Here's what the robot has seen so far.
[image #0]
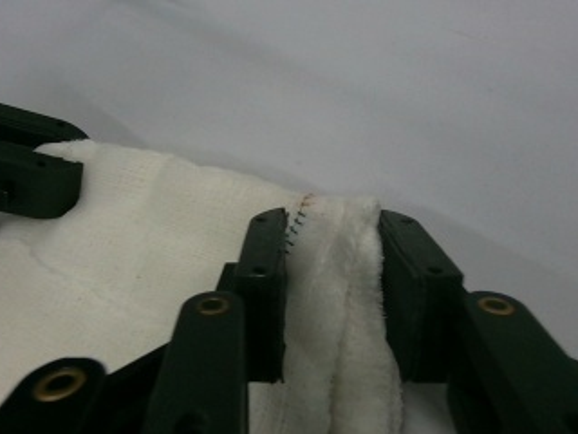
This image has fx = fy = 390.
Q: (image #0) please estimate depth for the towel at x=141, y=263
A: Roughly 3.9 inches from the viewpoint.
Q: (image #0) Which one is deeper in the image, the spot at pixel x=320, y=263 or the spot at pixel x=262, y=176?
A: The spot at pixel x=262, y=176, by depth.
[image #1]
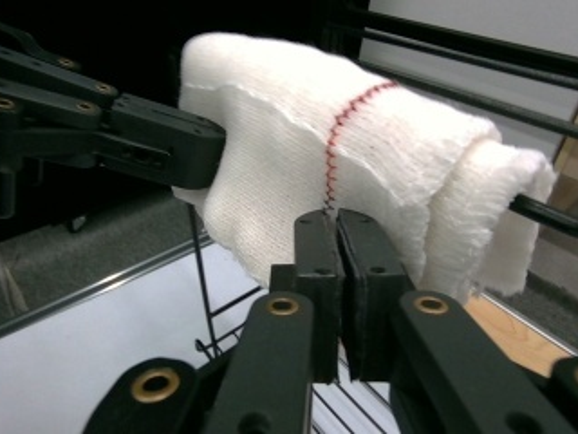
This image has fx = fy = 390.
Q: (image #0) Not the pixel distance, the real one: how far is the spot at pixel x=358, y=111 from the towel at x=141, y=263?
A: Close to 3.5 inches.
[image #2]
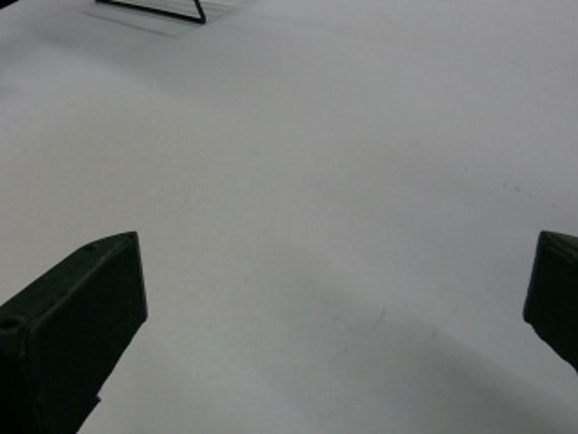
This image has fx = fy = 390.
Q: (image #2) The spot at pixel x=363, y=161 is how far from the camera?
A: The camera is 7.6 inches from the spot at pixel x=363, y=161.
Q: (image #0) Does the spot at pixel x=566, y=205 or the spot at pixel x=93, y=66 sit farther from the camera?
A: The farther one is the spot at pixel x=93, y=66.
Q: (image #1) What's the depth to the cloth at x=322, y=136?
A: It's 4.9 inches away.
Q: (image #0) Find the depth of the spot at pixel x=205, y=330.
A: Somewhere near 2.4 inches.
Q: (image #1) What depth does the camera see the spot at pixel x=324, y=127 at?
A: The depth is 4.9 inches.
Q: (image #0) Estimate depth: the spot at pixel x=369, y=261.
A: The depth is 3.3 inches.
